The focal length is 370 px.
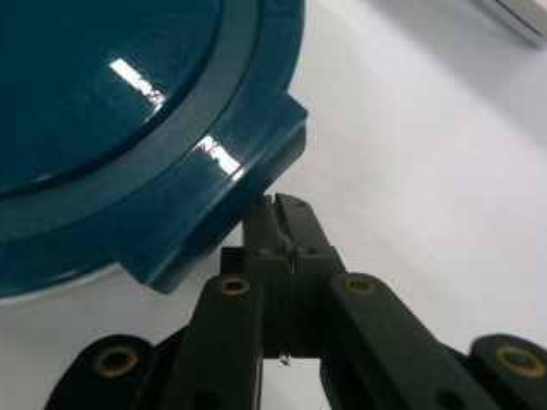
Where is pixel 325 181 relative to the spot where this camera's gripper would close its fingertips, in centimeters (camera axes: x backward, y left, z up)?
(-4.6, -2.2, 1.6)

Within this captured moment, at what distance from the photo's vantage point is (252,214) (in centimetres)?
10.0

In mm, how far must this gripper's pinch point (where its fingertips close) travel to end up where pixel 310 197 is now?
47

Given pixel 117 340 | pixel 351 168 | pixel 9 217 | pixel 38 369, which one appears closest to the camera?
pixel 117 340

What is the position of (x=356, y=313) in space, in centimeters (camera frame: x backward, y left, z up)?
(-6.4, -1.4, -1.8)

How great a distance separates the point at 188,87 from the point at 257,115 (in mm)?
21

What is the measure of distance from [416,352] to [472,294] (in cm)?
11.8

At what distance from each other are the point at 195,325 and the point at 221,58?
2.67 inches

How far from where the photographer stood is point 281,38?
0.315ft

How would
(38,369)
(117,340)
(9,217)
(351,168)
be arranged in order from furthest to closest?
(351,168) → (38,369) → (9,217) → (117,340)

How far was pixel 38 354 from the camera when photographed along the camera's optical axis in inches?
4.89

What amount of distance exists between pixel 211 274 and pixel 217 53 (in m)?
0.075

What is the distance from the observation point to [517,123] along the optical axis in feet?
0.593

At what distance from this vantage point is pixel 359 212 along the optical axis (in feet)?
0.516

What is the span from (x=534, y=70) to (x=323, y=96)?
10.7 cm

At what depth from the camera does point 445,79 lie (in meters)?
0.181

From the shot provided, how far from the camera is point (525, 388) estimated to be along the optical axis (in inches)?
2.06

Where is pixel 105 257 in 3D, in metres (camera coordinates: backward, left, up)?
(-0.076, 0.036, -0.011)

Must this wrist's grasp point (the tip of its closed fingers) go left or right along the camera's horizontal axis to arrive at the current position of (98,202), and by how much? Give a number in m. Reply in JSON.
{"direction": "left", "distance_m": 0.039}

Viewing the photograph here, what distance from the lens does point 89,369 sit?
52 millimetres

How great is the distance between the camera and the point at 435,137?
0.564 ft

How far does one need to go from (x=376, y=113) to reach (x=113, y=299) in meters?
0.135

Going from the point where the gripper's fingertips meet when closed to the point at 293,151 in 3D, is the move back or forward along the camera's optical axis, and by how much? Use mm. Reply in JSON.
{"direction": "back", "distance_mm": 19}

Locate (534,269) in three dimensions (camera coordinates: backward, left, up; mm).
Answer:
(-163, -108, -27)

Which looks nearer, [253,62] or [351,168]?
[253,62]

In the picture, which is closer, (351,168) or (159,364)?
(159,364)

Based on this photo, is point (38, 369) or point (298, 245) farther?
point (38, 369)
